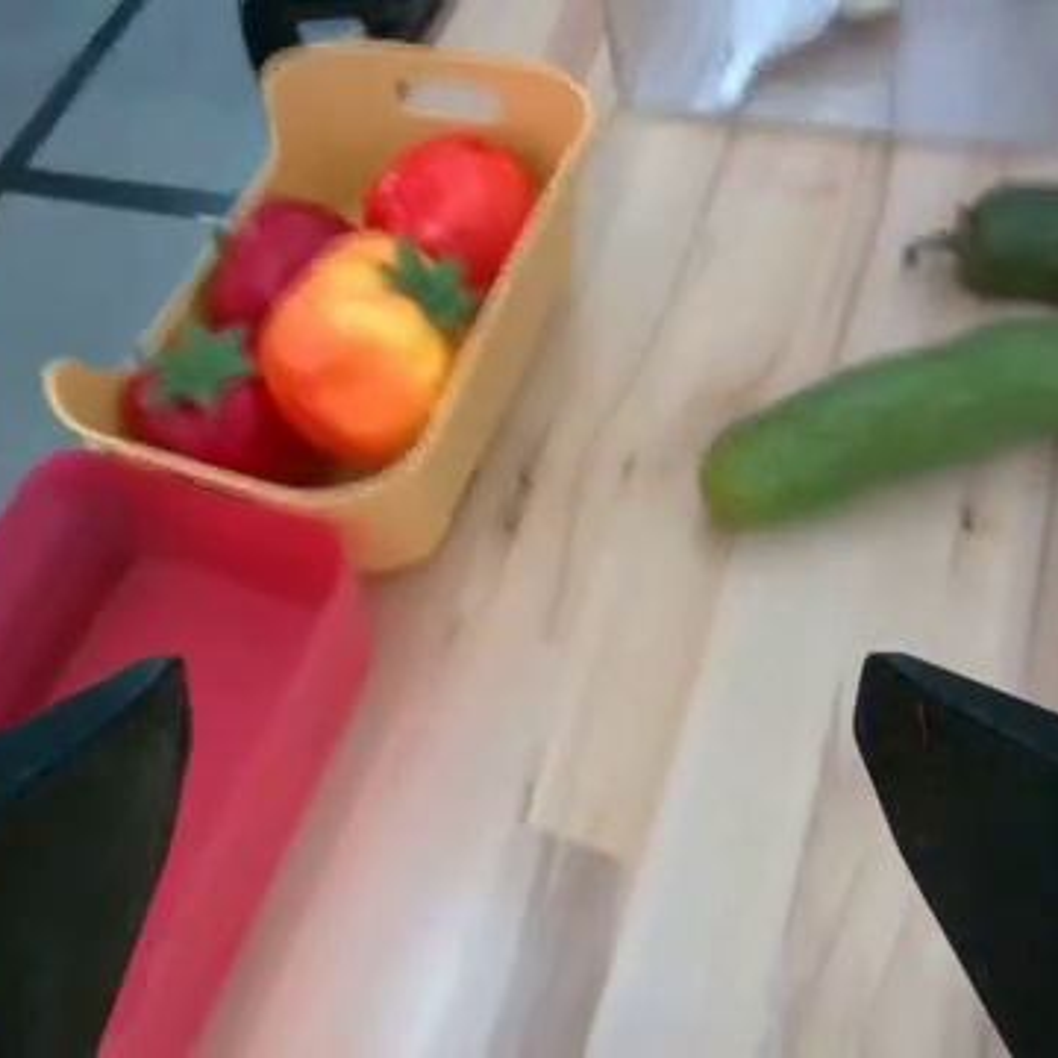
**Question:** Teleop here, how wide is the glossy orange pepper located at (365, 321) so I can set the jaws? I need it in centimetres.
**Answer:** 5.8 cm

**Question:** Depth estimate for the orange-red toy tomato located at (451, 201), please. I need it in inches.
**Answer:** 14.2 in

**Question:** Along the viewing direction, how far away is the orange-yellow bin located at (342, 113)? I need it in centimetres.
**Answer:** 40.7 cm

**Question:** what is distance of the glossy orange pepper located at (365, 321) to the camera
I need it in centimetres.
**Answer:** 29.9 cm

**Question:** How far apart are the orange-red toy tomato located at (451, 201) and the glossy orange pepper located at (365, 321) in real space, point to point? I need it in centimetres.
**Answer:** 9.0 cm

